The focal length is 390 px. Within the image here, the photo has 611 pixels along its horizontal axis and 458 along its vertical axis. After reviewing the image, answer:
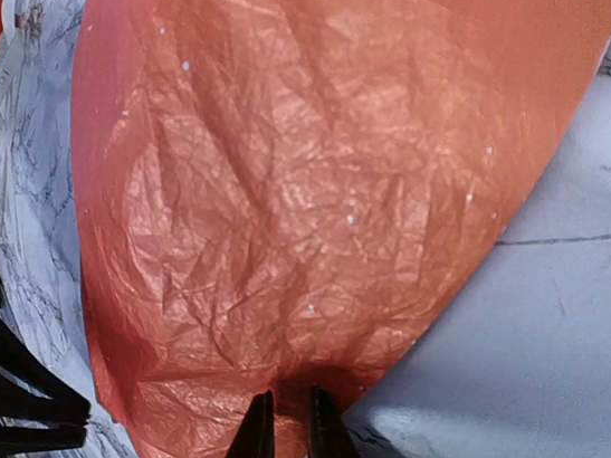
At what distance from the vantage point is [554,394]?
64 millimetres

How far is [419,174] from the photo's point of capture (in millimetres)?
77

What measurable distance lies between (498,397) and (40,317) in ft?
1.053

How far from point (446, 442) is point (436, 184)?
0.198ft

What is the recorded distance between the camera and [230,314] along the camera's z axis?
0.102 m

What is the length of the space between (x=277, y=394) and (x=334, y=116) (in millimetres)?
73

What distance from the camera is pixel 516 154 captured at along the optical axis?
0.220 ft

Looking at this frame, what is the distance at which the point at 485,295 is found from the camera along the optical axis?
0.074 m

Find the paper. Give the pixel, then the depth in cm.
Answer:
(307, 173), 8.9 cm

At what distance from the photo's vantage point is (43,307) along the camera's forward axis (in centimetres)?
24.9

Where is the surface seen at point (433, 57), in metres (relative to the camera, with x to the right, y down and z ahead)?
(0.028, -0.036, 0.073)

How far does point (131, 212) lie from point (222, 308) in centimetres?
5.0

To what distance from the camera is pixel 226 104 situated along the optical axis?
0.100 metres

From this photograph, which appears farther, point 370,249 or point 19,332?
point 19,332

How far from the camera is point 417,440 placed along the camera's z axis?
0.271ft

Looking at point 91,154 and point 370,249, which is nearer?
point 370,249

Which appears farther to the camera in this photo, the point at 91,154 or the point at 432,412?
the point at 91,154

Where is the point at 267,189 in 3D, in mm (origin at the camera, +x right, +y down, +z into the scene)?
(-9, -10, 95)
